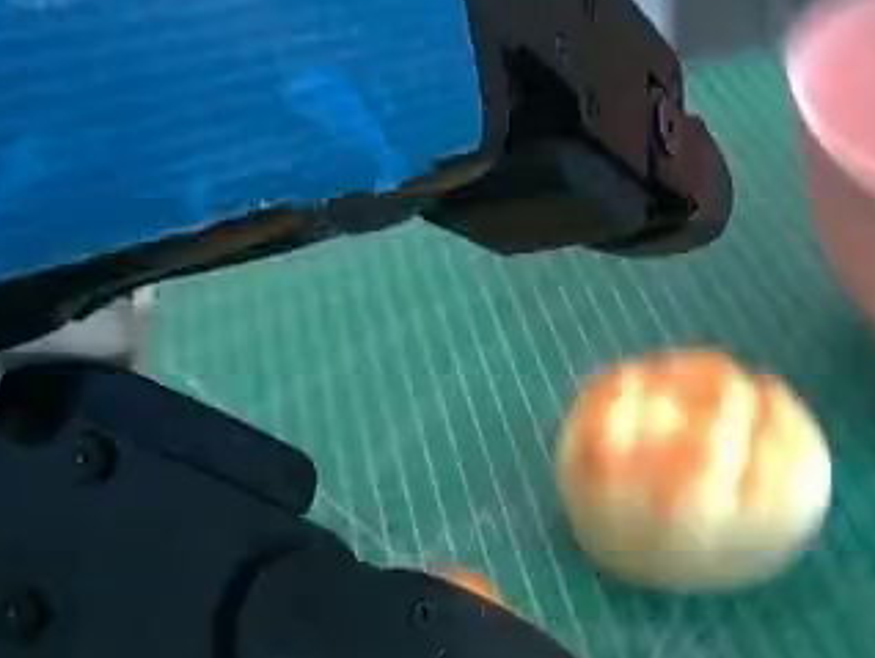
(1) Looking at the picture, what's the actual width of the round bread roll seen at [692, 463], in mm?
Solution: roughly 80 mm
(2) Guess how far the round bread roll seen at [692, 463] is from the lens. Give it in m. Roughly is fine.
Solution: Somewhere near 0.30 m.
